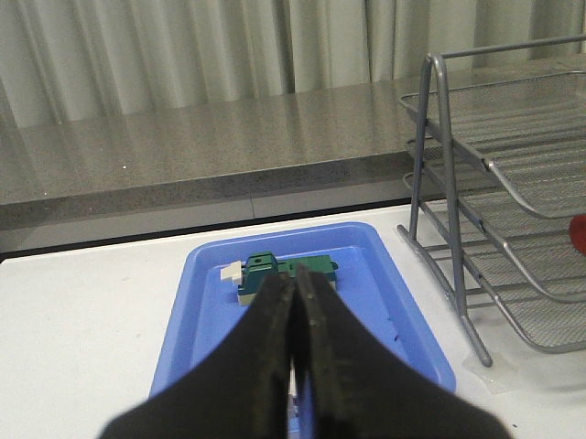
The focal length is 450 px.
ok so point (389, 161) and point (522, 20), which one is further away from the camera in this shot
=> Point (522, 20)
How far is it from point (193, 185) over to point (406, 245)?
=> 13.3 in
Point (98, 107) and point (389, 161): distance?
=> 34.3 in
